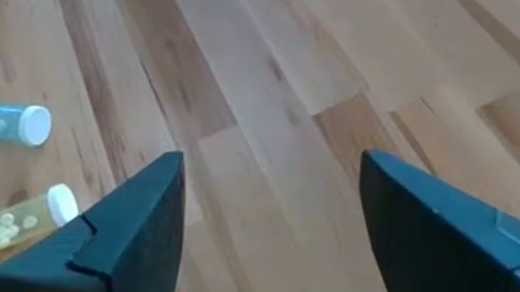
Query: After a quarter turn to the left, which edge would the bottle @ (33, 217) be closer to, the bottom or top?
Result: bottom
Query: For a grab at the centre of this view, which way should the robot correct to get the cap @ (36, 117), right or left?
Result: left
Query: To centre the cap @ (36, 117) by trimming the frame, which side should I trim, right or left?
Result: right
